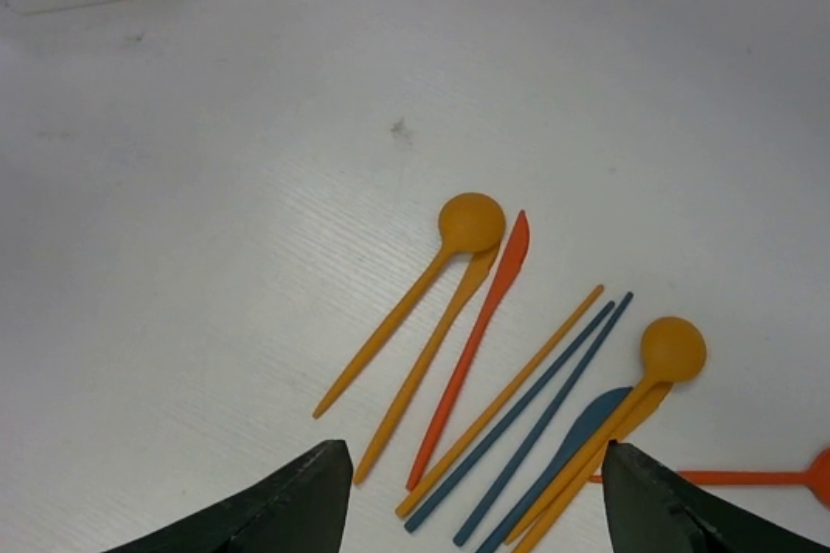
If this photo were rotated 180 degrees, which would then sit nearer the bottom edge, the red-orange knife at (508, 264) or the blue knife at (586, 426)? the red-orange knife
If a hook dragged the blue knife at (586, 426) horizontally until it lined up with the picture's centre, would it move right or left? left
